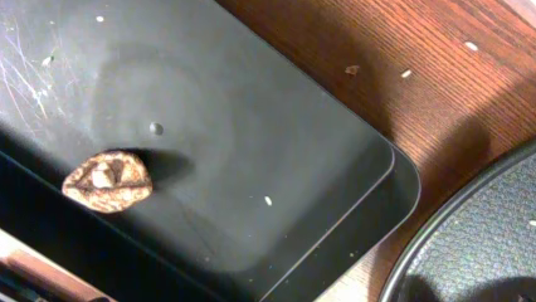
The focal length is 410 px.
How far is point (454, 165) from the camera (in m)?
0.240
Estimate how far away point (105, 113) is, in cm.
24.3
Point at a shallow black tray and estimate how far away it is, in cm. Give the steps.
Position in the image: (97, 52)
Opposite edges: (55, 260), (216, 6)
Size in the image = sqrt((216 - 55)^2 + (260 - 6)^2) = 301 px
Physical size ≈ 17.6 cm
Depth = focal length * physical size / size in the image = 410 * 17.6 / 301 = 24.0 cm
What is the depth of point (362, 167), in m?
0.242
